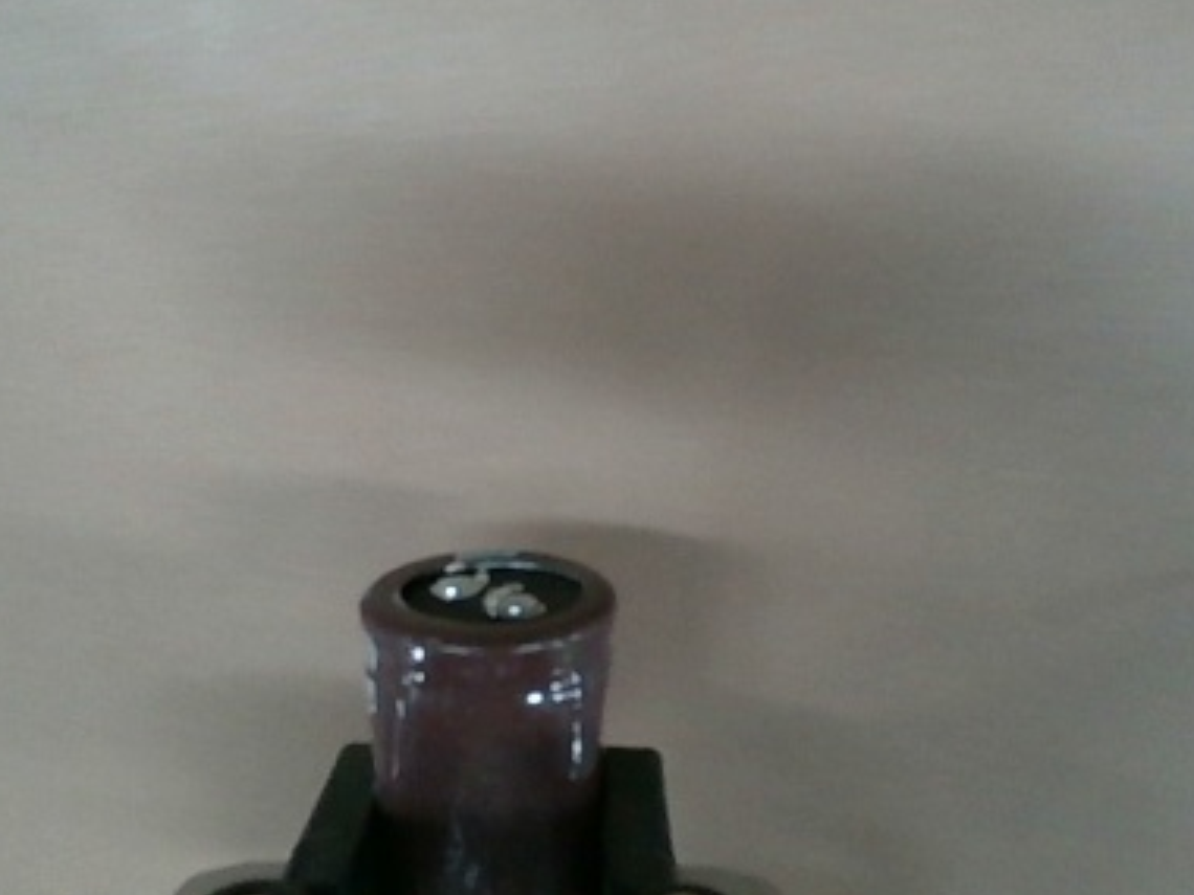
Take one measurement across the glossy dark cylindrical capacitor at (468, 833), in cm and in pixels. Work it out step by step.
Actual span ≈ 2.4 cm
Edge pixels: (388, 833), (592, 833)
Span in the image = 592 - 388 = 204 px
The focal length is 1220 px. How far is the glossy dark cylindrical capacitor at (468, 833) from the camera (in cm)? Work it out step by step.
Depth = focal length * actual span / span in the image = 1220 * 2.4 / 204 = 14.4 cm
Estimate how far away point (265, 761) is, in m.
0.185
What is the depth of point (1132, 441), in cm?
17.2
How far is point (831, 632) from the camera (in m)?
0.179
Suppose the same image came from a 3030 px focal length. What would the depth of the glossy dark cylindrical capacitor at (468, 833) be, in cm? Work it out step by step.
Depth = focal length * actual span / span in the image = 3030 * 2.4 / 204 = 35.6 cm
